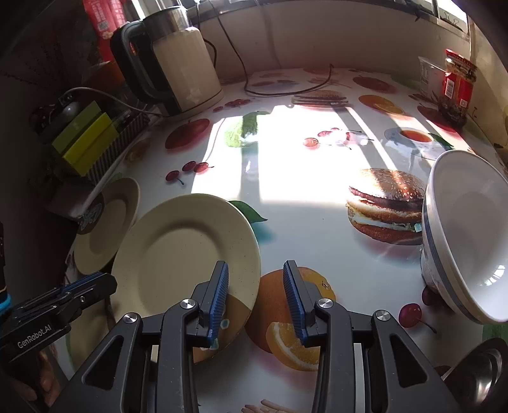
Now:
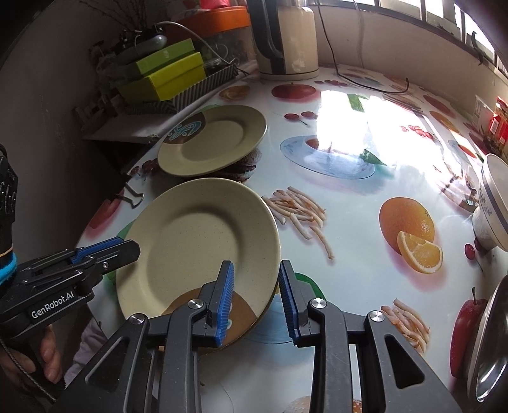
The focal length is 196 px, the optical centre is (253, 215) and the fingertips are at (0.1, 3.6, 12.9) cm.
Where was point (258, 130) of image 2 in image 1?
[132, 210]
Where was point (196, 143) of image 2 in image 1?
[98, 231]
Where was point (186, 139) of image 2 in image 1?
[92, 227]
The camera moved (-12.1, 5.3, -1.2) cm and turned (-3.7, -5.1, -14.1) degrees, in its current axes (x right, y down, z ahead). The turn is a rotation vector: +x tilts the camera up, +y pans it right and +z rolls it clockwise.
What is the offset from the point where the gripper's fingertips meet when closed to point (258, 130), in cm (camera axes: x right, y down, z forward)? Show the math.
Same point in image 1: (132, 210)
Lens distortion: too large to triangulate
Estimated depth ≈ 21.7 cm
Right of the camera ≈ 0.6 cm
Down from the camera ≈ -10.1 cm
Offset = (right, down, depth) - fingertips = (0.6, -10.1, 21.7) - (0.1, 3.6, 12.9) = (0.5, -13.7, 8.8) cm
If I closed now, would that point be between the fingertips? no
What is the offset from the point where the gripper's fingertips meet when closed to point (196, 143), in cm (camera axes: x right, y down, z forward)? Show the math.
Same point in image 1: (98, 231)
Lens distortion: too large to triangulate
Estimated depth ≈ 24.1 cm
Right of the camera ≈ -7.7 cm
Down from the camera ≈ -9.6 cm
Offset = (right, down, depth) - fingertips = (-7.7, -9.6, 24.1) - (0.1, 3.6, 12.9) = (-7.8, -13.2, 11.2) cm
If I closed now, would that point be between the fingertips? no
